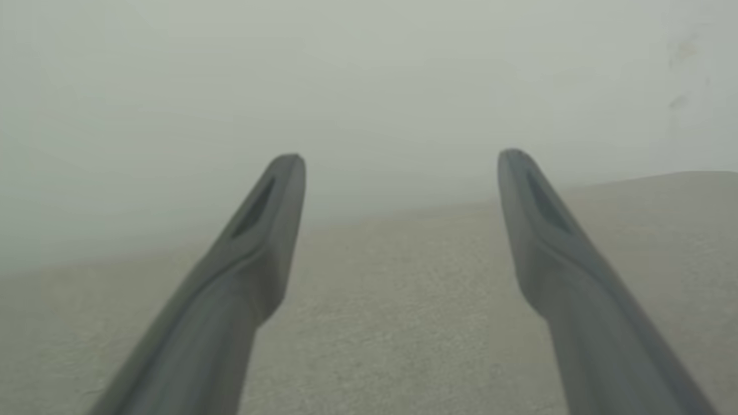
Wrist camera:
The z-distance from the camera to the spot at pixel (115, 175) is 53.6 centimeters.
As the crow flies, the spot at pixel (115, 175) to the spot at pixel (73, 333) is 25.7 centimeters.
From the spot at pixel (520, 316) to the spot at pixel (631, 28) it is 50.3 centimeters.
